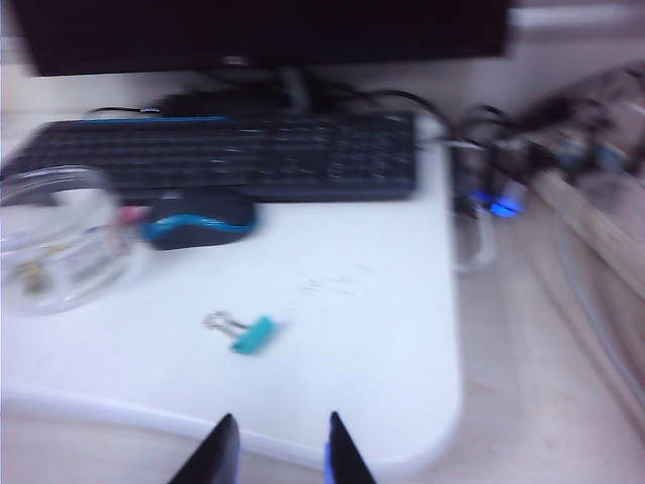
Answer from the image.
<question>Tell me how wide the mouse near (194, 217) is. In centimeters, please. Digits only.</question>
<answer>4.7</answer>
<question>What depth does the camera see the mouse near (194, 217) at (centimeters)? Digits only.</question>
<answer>36.0</answer>
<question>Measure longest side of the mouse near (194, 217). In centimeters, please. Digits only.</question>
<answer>8.8</answer>
